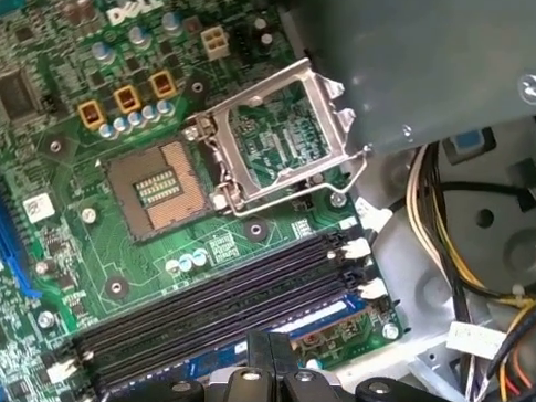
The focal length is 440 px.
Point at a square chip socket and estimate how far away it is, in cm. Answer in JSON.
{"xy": [154, 182], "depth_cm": 21.3}
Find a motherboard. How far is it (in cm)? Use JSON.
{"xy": [93, 254], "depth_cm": 21.6}
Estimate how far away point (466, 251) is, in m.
0.229
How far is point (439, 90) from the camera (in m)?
0.120
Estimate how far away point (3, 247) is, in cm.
20.5
